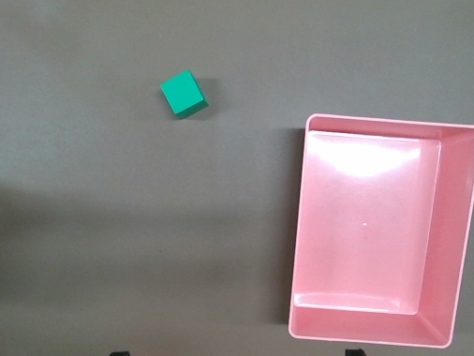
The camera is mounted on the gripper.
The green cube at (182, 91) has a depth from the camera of 531 mm.
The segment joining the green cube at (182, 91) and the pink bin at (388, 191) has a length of 359 mm.
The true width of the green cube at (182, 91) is 51 mm.
